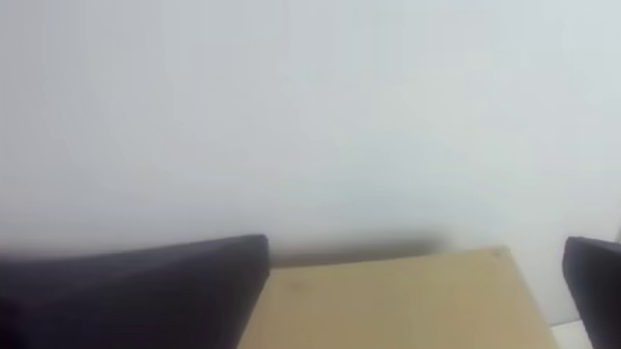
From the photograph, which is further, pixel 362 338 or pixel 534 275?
pixel 534 275

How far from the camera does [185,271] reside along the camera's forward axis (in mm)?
81

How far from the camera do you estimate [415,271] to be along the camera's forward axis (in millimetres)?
675

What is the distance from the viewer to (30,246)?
87.4cm

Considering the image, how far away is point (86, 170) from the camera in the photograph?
2.544ft

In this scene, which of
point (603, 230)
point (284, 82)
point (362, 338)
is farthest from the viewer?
point (603, 230)

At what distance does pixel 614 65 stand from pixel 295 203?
1.832ft

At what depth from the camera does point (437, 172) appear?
0.758 metres

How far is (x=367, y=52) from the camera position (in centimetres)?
65.8

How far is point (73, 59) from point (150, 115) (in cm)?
15.2

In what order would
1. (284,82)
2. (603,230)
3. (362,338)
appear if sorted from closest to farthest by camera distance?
(362,338), (284,82), (603,230)

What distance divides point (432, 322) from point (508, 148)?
1.035 feet

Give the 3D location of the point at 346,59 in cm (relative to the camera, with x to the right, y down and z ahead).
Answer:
(4.8, -15.8, 66.5)

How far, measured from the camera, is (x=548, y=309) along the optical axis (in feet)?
3.097

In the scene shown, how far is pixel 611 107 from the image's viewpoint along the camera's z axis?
2.258 ft

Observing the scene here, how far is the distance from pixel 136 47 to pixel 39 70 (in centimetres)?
18.6

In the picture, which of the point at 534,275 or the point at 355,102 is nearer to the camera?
the point at 355,102

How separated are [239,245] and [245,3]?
58.1 centimetres

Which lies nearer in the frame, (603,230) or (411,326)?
(411,326)

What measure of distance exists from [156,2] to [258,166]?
0.289 meters

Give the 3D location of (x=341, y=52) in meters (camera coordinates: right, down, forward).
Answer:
(0.040, -0.167, 0.659)

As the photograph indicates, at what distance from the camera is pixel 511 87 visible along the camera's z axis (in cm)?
67.6

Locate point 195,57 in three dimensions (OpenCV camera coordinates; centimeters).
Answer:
(-16.7, -15.9, 67.0)
